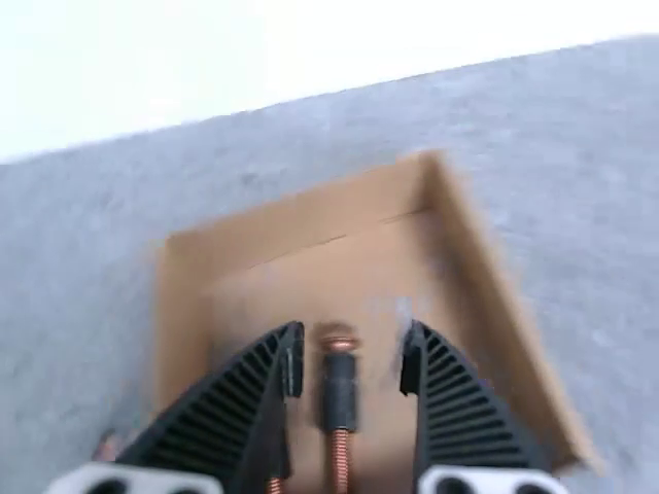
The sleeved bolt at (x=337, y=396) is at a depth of 210 millimeters.
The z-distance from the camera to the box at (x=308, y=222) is 260 millimeters.
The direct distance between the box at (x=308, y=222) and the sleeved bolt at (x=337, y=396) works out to 97 millimeters.
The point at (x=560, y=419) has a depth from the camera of 155 millimeters.
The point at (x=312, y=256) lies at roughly 273 millimeters from the camera.
